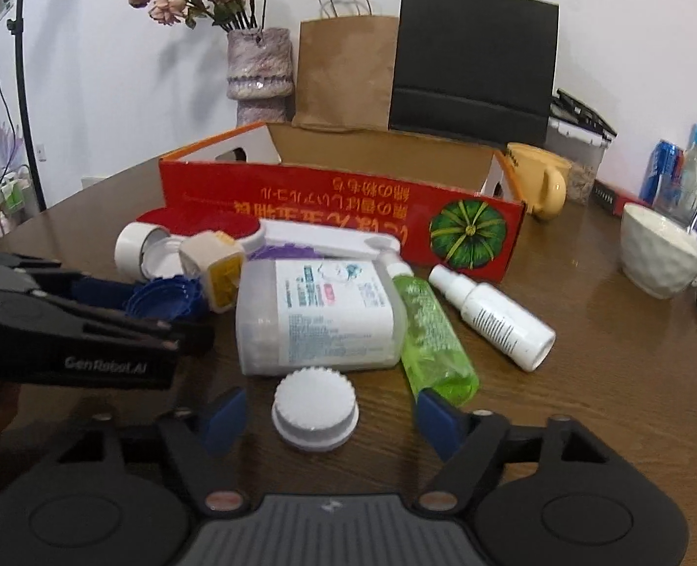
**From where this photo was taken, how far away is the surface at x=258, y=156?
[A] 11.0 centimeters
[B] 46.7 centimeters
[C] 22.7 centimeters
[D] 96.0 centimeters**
B

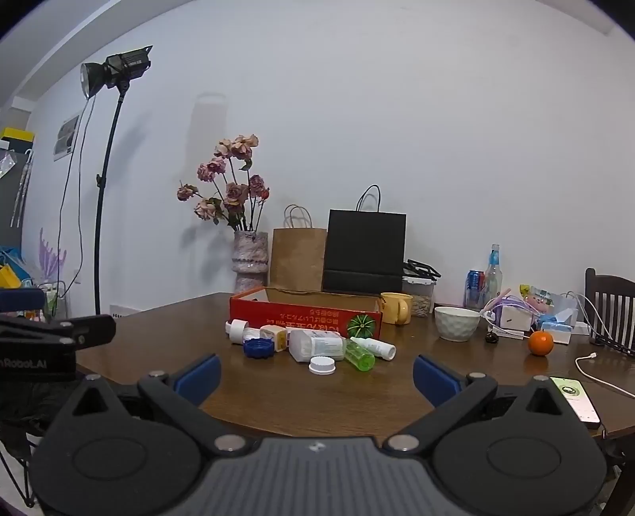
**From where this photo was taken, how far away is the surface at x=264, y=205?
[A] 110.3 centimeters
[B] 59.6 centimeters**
A

